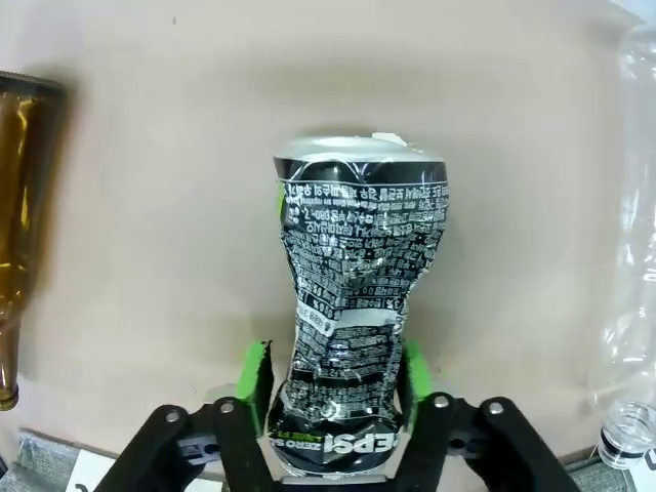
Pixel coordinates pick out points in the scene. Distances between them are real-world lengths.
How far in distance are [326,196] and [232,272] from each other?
0.073 metres

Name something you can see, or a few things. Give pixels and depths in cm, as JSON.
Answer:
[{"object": "dented black can", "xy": [354, 328], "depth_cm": 11.3}]

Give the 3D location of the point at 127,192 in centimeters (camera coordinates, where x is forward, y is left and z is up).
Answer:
(14.7, 8.9, 2.7)

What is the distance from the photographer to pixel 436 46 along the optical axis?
0.130 metres

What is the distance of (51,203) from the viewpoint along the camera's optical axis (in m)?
0.148

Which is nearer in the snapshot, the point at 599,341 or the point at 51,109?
the point at 51,109

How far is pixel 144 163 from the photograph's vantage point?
0.143 metres

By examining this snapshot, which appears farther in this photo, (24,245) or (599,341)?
(599,341)

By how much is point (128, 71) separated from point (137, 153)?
0.038 meters

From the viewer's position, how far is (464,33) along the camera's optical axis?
0.419 ft

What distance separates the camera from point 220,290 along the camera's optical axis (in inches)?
6.26

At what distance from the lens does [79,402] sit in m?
0.182

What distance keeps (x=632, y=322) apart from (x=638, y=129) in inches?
4.41

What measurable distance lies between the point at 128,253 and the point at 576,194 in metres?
0.211

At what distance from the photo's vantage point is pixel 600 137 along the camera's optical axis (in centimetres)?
13.7

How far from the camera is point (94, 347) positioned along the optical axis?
6.67 inches

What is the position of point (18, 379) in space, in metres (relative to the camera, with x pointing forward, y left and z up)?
(0.180, 0.214, -0.088)

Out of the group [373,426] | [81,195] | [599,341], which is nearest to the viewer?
[373,426]
